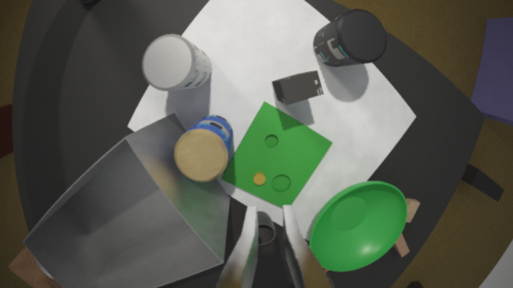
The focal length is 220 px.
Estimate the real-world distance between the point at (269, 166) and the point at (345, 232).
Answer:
0.239 metres.
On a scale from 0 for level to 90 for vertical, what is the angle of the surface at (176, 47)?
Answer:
0 degrees.
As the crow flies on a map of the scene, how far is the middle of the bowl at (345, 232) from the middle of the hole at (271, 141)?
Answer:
0.238 metres.
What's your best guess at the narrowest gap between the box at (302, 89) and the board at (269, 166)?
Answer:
0.012 metres.
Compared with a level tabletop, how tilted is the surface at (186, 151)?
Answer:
0 degrees.
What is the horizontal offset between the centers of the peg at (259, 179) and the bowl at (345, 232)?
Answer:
0.217 metres.
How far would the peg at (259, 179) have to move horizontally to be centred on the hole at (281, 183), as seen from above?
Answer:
0.041 metres.
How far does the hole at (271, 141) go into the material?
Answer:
0.010 metres.
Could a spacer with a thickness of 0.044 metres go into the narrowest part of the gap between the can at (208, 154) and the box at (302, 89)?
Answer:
Yes.
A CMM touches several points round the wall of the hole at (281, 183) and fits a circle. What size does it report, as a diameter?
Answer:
0.035 metres.
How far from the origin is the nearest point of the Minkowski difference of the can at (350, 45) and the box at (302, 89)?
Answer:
0.038 metres.
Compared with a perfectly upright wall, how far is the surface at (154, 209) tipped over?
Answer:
90 degrees.
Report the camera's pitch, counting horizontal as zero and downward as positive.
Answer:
74 degrees.
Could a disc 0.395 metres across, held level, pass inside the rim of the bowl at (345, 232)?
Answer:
No.
